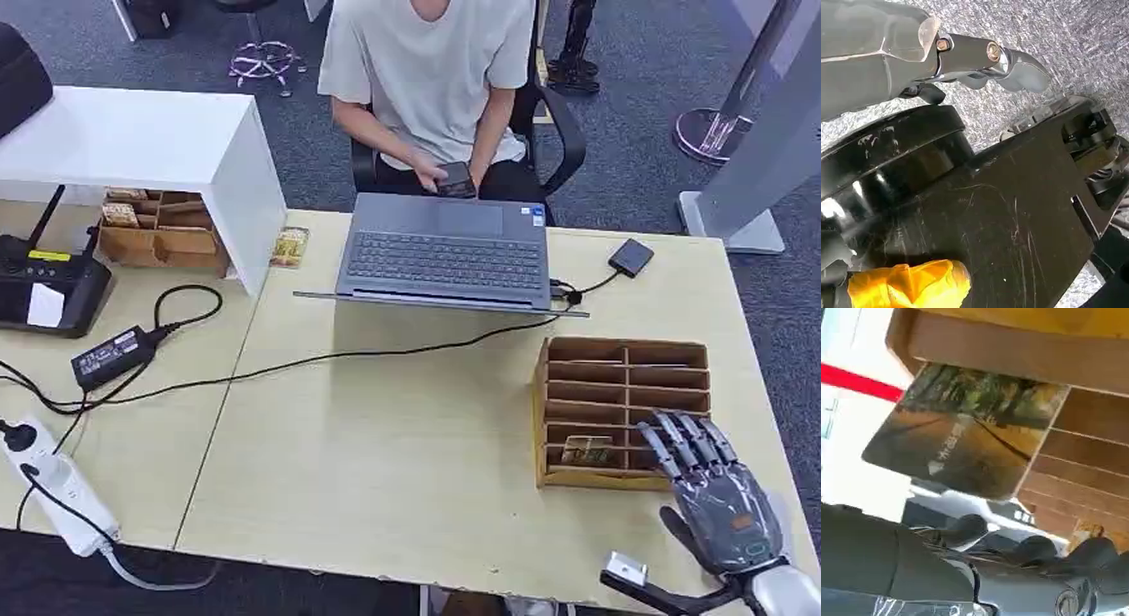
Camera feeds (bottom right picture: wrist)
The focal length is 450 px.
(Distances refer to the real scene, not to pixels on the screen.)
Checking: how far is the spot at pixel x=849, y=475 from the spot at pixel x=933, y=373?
approx. 3.57 meters
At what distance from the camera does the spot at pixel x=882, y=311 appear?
approx. 3.48 meters
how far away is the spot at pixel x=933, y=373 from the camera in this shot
approx. 0.15 meters
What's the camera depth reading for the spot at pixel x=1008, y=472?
approx. 0.12 meters
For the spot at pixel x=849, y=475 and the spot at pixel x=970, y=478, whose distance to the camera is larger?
the spot at pixel x=849, y=475
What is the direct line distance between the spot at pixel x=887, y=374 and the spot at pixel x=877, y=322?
approx. 0.41 meters
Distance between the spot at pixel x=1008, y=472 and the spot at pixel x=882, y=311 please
approx. 3.63 meters
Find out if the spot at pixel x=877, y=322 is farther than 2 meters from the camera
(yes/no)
yes
